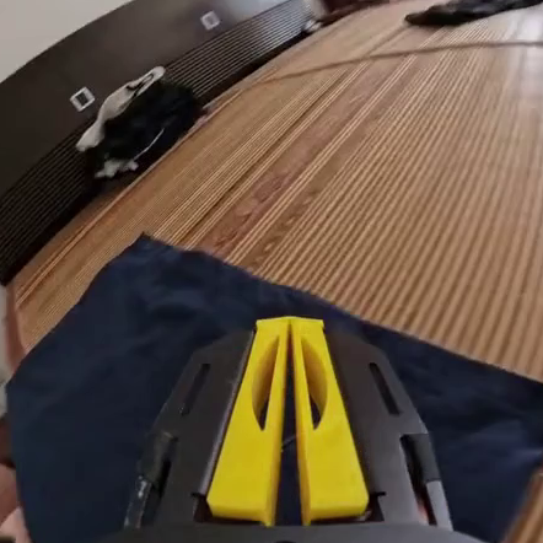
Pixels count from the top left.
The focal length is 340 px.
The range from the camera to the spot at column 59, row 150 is 129.1 centimeters.
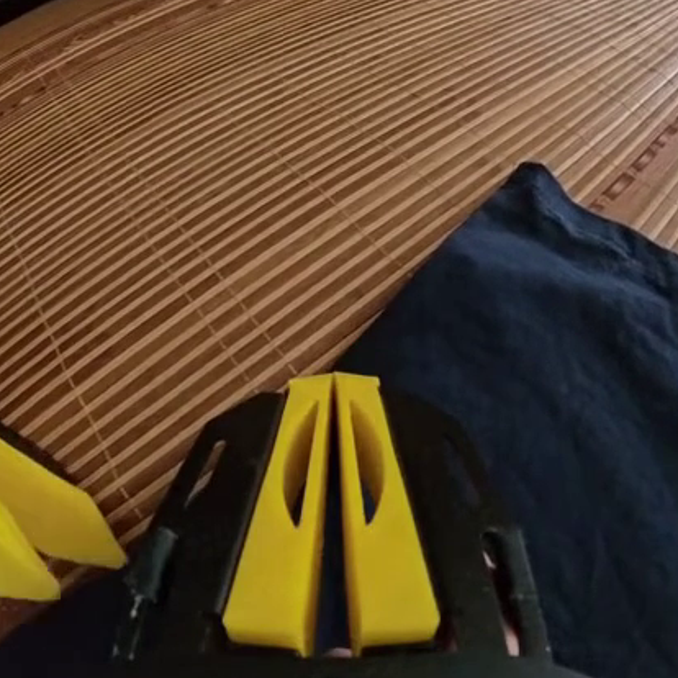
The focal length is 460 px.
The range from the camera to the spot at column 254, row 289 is 24.8 centimeters.
